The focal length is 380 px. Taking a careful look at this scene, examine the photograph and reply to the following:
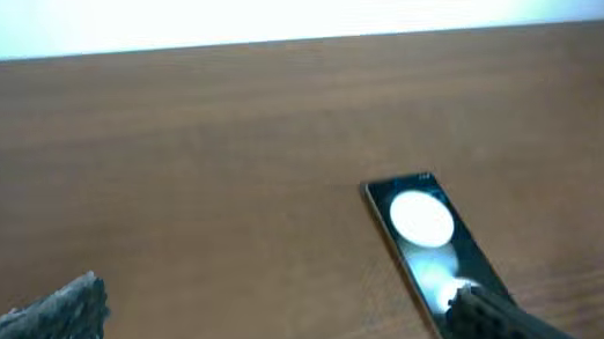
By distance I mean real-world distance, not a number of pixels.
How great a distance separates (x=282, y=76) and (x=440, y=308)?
0.305 m

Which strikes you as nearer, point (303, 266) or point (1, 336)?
point (1, 336)

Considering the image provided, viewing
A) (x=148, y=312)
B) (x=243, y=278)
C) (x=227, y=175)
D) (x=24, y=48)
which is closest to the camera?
(x=148, y=312)

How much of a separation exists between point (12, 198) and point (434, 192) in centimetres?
37.5

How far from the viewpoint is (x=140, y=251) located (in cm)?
29.2

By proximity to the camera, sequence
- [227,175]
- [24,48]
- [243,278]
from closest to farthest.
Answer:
[243,278], [227,175], [24,48]

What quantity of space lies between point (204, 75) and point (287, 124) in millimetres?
125

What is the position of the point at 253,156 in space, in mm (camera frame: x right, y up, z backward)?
(-48, 12, -370)

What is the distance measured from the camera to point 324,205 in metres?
0.341

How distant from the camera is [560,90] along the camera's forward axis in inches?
19.77

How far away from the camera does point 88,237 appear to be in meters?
0.294

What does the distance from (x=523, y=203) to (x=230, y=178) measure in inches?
11.07

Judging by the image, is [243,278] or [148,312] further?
[243,278]

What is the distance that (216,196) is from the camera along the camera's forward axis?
1.099 feet

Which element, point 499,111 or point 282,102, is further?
point 499,111

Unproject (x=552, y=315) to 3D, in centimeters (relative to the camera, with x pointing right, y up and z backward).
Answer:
(19.4, -11.3, -29.6)

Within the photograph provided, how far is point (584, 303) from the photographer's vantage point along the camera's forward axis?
1.003ft

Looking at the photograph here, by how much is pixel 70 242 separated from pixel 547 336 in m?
0.320

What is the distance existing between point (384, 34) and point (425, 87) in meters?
0.125

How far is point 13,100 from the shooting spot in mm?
386

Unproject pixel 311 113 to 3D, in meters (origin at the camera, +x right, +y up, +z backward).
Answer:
(0.010, 0.062, -0.420)

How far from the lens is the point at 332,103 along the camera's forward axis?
17.17 inches

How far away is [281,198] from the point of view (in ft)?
1.118
